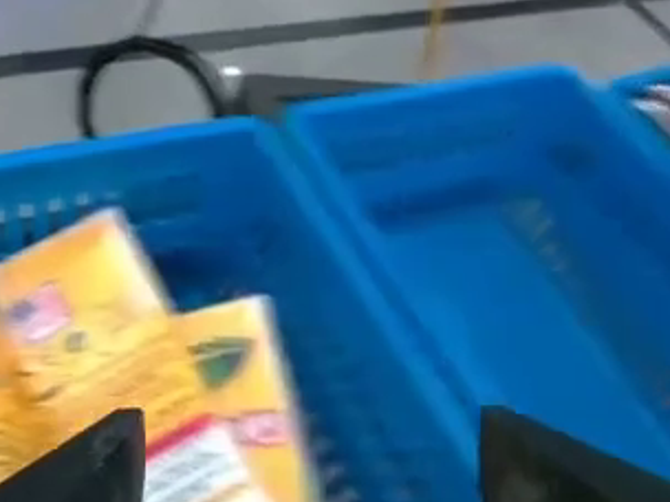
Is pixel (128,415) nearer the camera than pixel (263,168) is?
Yes

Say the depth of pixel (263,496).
Pixel (263,496) is at a depth of 13.4 cm.

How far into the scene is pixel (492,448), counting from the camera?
Seen from the camera, pixel (492,448) lies at a depth of 10.3 cm.

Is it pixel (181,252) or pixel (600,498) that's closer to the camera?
Of pixel (181,252) and pixel (600,498), the lower depth value goes to pixel (600,498).

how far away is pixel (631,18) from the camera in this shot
The distance between the lens and pixel (631,18) is 232.3 cm.

